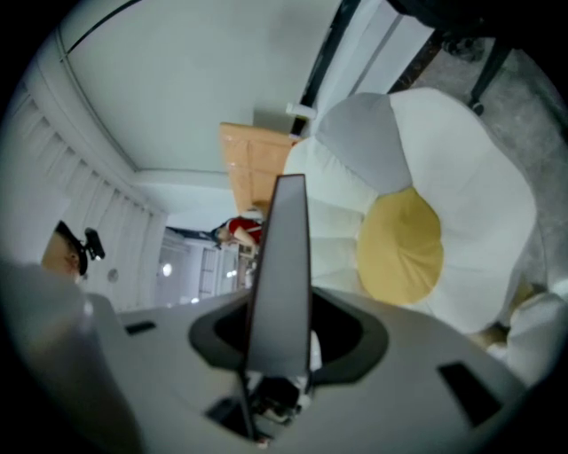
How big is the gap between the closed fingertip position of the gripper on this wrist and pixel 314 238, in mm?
473

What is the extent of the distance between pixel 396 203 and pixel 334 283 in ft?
1.176

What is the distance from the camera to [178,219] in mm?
2419

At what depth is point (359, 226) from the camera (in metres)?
0.496

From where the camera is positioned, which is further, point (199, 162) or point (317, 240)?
point (199, 162)

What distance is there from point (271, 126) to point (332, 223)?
0.879m

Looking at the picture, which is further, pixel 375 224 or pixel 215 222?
pixel 215 222

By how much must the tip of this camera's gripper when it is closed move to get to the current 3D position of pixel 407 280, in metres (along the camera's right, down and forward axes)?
(0.316, 0.096, 0.153)

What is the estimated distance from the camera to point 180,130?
0.818 metres

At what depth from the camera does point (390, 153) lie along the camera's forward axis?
10.27 inches

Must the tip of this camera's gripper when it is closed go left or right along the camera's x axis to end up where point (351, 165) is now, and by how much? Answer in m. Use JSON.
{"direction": "right", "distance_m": 0.198}

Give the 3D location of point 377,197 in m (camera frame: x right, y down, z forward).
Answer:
(0.319, -0.091, 0.420)

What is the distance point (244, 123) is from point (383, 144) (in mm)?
992

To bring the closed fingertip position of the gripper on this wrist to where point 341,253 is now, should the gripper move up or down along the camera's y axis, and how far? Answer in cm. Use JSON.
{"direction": "down", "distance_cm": 7.1}

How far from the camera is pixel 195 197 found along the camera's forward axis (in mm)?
1546

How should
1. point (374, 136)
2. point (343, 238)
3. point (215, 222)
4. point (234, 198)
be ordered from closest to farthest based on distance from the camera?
point (374, 136)
point (343, 238)
point (234, 198)
point (215, 222)

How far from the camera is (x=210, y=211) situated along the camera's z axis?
1.991m

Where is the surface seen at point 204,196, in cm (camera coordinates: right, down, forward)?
(-105.9, -33.8, 152.3)

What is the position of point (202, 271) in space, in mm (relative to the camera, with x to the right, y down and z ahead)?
(-4243, 2443, 5794)

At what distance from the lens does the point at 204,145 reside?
1.019 metres

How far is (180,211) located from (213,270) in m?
5.027

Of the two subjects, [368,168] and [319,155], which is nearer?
[368,168]

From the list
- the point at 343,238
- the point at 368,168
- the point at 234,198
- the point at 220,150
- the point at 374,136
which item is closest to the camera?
the point at 374,136

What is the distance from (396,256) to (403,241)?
1.90 inches

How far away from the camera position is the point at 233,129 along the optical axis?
68.5cm

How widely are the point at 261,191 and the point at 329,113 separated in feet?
3.637

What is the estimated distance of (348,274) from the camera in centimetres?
48.5
